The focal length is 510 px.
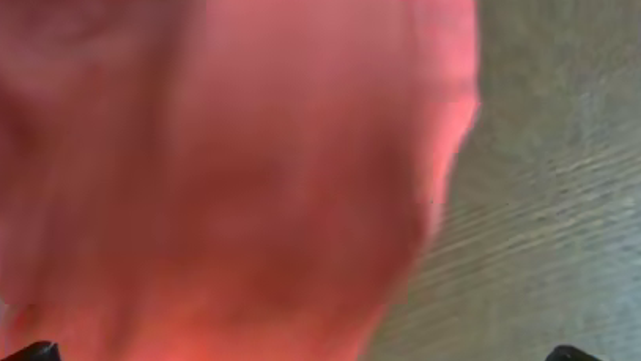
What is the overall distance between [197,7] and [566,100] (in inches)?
4.40

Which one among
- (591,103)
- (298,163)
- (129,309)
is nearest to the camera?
(591,103)

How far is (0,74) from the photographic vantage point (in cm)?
18.4

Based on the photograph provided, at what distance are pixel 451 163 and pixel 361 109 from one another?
3.0 centimetres

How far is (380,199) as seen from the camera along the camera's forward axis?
0.154 meters

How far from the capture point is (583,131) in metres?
0.137

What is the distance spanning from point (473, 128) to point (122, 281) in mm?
128

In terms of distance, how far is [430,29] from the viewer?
143 mm

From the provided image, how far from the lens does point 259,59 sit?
15.7cm

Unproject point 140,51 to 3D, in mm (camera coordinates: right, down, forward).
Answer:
(-60, -43, 169)

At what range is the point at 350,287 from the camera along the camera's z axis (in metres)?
0.160

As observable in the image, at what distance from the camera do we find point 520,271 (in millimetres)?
146

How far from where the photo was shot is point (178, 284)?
173mm

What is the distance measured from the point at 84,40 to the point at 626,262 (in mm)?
182

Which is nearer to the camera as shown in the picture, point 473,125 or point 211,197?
point 473,125

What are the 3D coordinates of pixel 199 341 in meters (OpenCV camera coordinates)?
(-0.042, 0.055, 0.173)

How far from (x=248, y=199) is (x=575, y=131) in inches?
3.80

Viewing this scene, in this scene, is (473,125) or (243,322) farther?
(243,322)

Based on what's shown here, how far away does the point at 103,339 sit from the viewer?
0.598ft

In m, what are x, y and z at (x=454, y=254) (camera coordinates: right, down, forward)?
(0.039, 0.022, 0.150)

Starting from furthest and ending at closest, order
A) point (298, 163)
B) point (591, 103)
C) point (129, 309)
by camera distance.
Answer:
point (129, 309)
point (298, 163)
point (591, 103)
